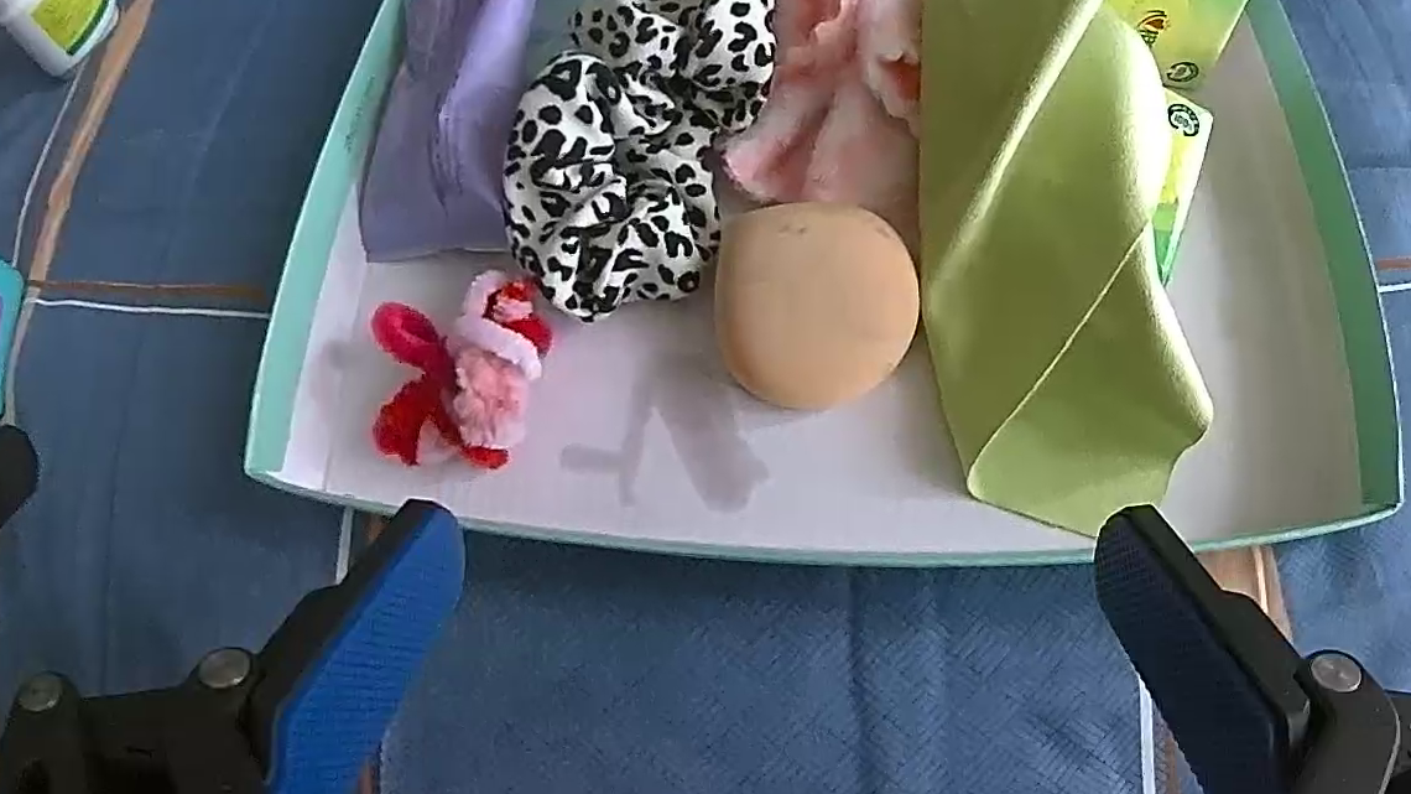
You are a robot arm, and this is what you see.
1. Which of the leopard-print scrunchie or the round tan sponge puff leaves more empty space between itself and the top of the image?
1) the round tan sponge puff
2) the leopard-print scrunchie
1
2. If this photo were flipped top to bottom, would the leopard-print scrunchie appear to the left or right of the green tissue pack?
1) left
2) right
1
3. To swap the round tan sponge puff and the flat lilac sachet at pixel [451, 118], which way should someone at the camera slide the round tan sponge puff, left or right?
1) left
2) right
1
